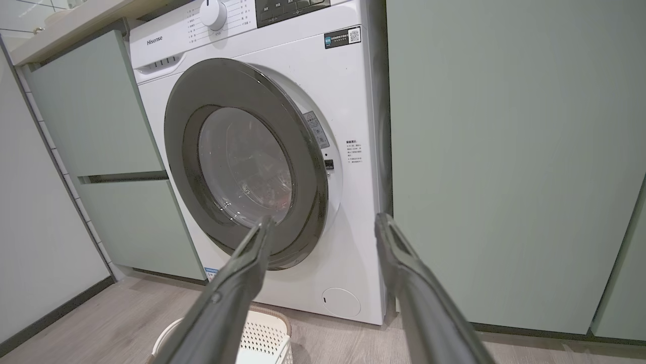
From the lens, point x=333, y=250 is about 62.8 cm away.
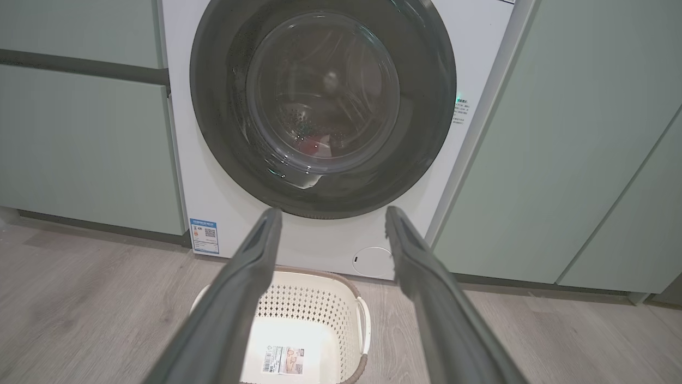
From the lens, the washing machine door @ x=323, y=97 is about 54.7 cm away.
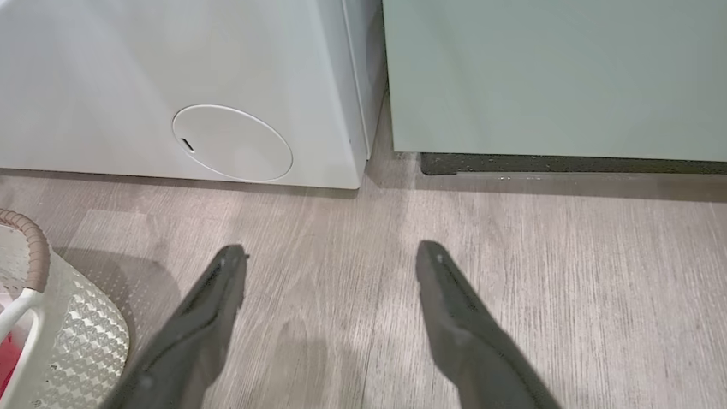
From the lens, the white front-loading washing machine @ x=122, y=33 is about 27.1 cm away.
